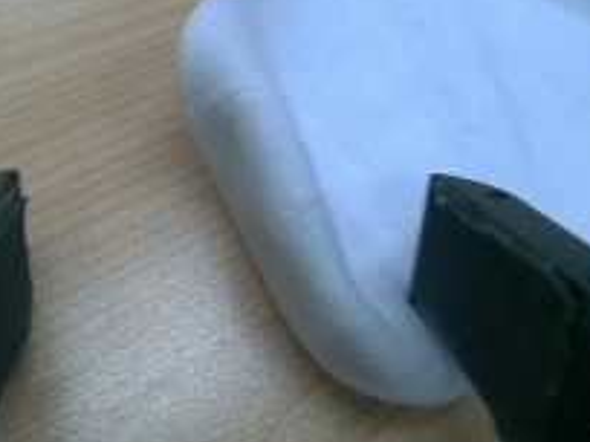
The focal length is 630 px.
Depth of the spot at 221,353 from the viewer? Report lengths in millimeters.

101 mm

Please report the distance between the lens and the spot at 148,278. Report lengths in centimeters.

10.4 cm

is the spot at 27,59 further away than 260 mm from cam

No

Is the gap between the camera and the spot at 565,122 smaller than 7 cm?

No

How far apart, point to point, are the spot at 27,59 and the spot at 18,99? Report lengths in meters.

0.010 m

